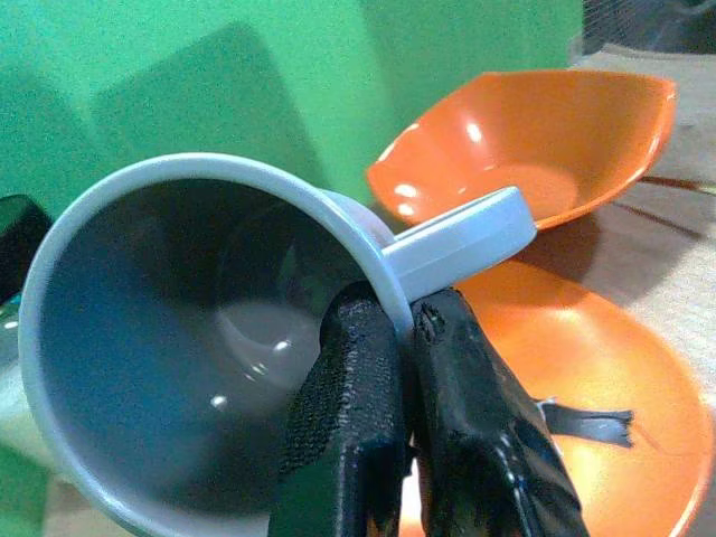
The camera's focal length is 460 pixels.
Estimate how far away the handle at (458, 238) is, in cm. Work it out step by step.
Real span ≈ 1.3 cm
Opposite edges: (447, 213), (474, 273)
Span in pixels = sqrt((474 - 447)^2 + (273 - 213)^2) = 66 px
Depth = focal length * real span / span in pixels = 460 * 1.3 / 66 = 9.1 cm
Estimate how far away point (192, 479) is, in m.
0.102
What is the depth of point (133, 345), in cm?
11.1
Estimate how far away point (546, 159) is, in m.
0.386
